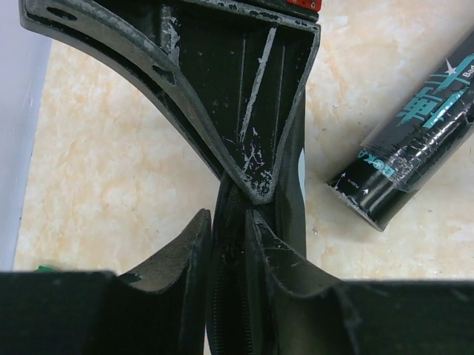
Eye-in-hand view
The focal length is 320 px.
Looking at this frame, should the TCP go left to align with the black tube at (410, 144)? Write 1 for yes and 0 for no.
0

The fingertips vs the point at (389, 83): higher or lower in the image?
lower

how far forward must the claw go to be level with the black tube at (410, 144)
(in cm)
about 11.3 centimetres

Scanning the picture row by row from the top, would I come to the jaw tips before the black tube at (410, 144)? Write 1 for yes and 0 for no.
0

